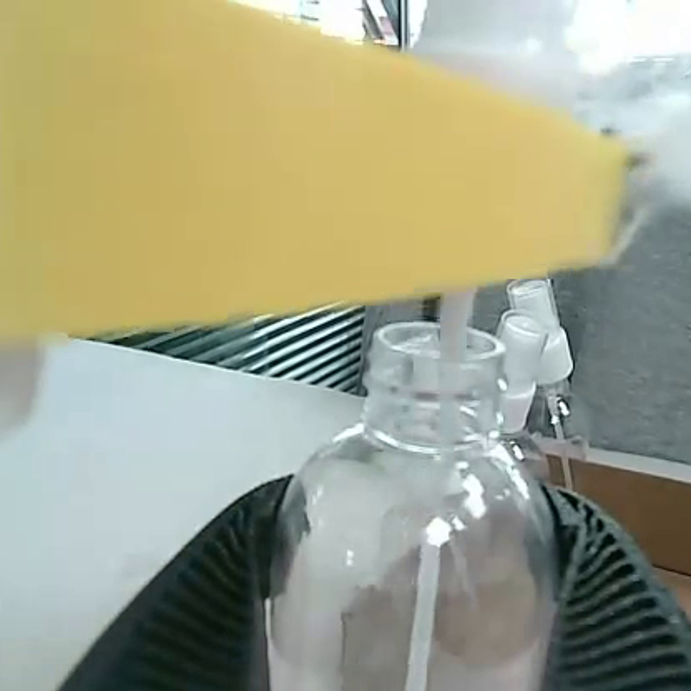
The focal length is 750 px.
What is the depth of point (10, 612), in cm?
33.8
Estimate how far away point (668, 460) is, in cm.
46.8
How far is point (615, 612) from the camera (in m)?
0.096
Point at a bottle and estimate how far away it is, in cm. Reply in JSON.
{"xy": [416, 580], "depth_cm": 10.7}
